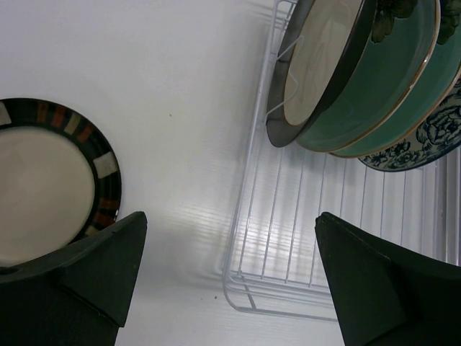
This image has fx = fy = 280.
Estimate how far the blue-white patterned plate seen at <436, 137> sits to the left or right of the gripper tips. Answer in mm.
For the fingers to line up with the blue-white patterned plate seen at <436, 137>, the hand should shift 200mm right.
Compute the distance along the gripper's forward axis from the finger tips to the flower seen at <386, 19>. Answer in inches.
For the fingertips to be even with the flower seen at <386, 19>, the arm must advance 8.9in.
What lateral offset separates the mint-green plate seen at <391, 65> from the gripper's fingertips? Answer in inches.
I need to move sideways to line up with the mint-green plate seen at <391, 65>, and the move is 5.9in right.
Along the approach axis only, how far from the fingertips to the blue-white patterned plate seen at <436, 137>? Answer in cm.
Depth-wise, along the approach, the blue-white patterned plate seen at <436, 137> lies in front of the fingers by 12.5cm.
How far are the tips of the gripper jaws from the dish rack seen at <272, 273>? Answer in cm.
Right now, the dish rack seen at <272, 273> is 24.0cm from the gripper tips.
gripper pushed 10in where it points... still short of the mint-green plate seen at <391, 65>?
No.
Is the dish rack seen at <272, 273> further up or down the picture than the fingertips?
In the picture, the dish rack seen at <272, 273> appears further down.
